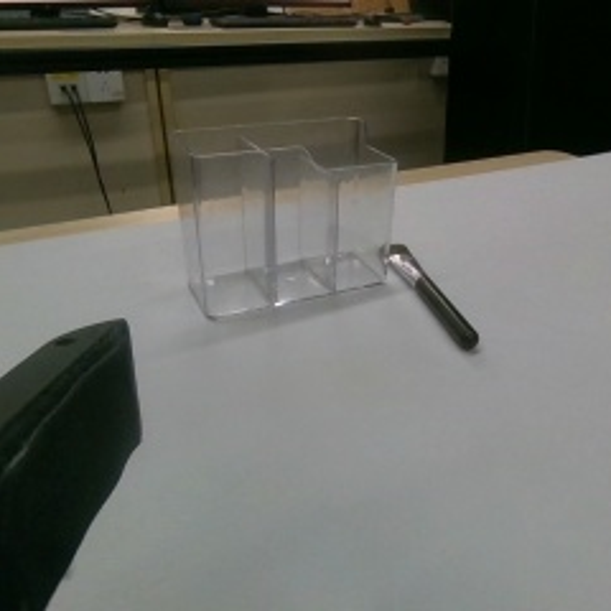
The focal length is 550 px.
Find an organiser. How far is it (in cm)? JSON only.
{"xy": [283, 184], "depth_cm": 31.3}
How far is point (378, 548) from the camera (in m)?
0.20
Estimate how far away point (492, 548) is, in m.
0.20
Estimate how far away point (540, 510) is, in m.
0.22
